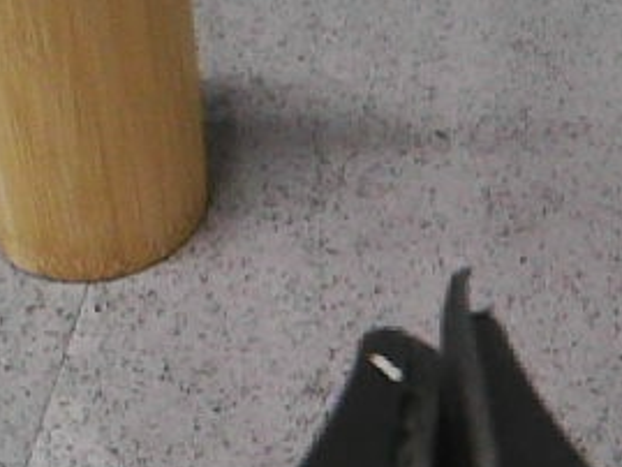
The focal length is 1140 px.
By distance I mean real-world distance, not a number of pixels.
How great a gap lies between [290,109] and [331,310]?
112 millimetres

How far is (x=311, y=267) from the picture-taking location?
0.420 metres

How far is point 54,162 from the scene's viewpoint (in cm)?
37.7

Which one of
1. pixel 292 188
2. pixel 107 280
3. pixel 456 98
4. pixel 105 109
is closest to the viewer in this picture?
pixel 105 109

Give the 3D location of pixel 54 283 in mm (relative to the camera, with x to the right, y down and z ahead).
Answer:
(-90, 17, 419)

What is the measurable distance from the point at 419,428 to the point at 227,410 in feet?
0.953

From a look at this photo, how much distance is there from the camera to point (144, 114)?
0.375 meters

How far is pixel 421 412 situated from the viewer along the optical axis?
0.315 ft

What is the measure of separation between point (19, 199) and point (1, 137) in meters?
0.027

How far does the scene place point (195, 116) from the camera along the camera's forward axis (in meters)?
0.406

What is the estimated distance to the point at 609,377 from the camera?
382mm

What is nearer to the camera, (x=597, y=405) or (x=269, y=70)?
(x=597, y=405)

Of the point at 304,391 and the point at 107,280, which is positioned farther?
the point at 107,280

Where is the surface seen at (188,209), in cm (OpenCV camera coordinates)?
(-4.4, -0.9, 42.2)

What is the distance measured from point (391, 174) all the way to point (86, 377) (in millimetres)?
140

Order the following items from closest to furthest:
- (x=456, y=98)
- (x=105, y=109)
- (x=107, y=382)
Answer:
1. (x=105, y=109)
2. (x=107, y=382)
3. (x=456, y=98)

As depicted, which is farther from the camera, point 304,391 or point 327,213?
point 327,213

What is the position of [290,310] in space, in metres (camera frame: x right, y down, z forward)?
(-0.007, 0.027, 0.407)

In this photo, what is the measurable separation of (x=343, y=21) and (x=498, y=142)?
10.7cm

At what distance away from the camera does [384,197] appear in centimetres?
44.5

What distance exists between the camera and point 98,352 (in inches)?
15.65

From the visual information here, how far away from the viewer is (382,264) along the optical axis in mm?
420

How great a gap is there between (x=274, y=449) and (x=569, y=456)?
28.8 cm
